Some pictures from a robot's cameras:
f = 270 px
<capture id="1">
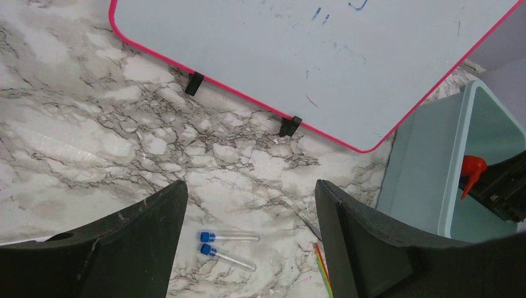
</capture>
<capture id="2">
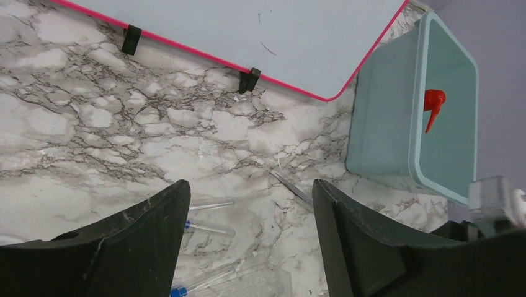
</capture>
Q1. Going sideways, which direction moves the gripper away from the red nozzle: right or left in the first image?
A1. left

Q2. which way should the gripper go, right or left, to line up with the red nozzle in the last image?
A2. right

